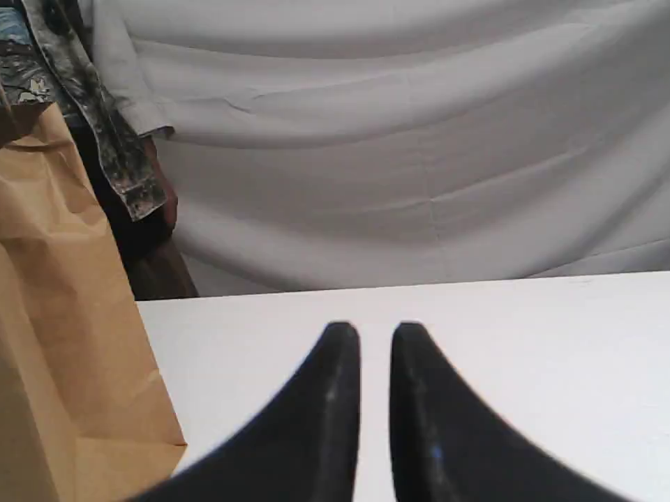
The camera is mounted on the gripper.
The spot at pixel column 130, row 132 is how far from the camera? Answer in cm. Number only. 101.8
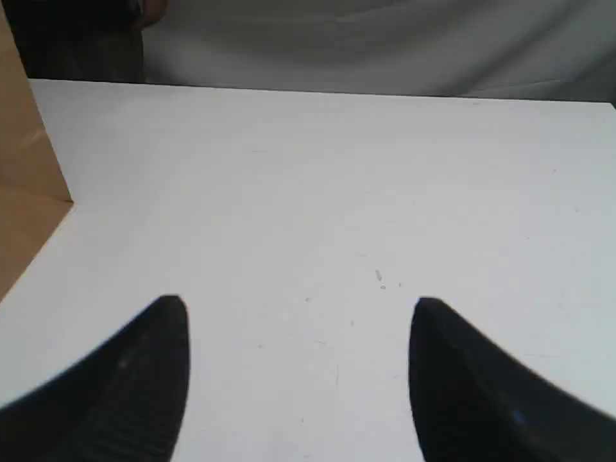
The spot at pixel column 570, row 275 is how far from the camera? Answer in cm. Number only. 38.1
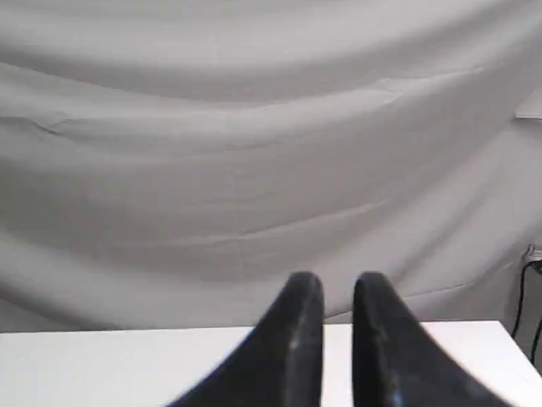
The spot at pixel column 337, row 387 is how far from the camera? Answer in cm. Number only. 55.9
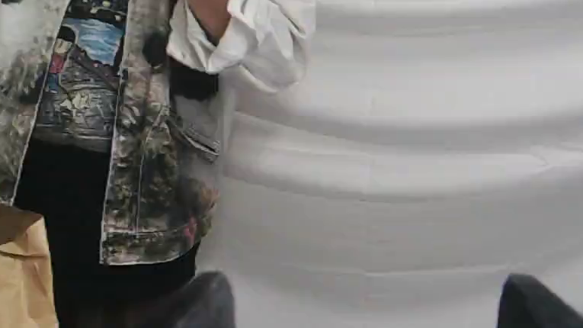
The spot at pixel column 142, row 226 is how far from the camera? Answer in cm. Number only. 86.4
